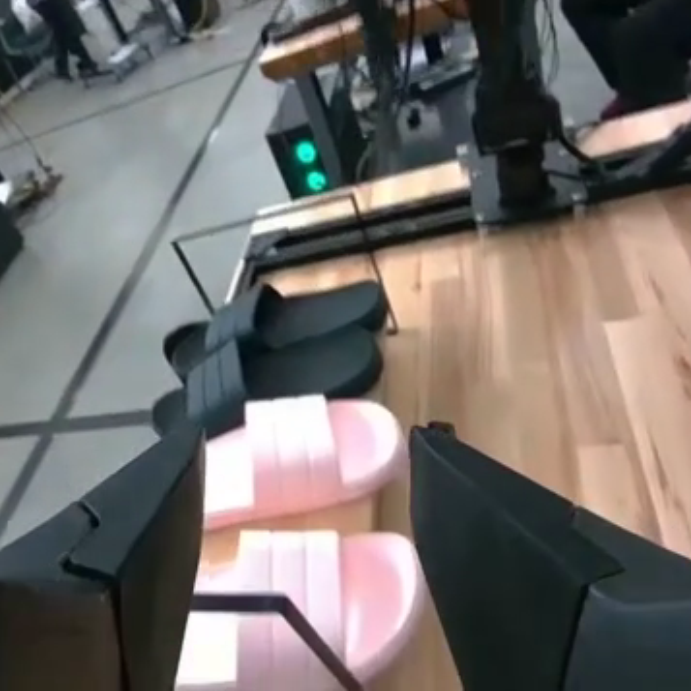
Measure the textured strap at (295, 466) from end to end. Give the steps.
Physical span: about 8.7 cm
Edges: (287, 399), (300, 503)
Span in the image = sqrt((300 - 287)^2 + (503 - 399)^2) = 105 px
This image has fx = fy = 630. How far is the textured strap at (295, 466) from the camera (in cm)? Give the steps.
Depth = focal length * physical span / span in the image = 630 * 8.7 / 105 = 52.2 cm
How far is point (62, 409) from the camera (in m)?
2.486
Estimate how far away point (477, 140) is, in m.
0.741
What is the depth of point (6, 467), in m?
2.344
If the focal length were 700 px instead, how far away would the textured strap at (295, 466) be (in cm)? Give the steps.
Depth = focal length * physical span / span in the image = 700 * 8.7 / 105 = 58.0 cm
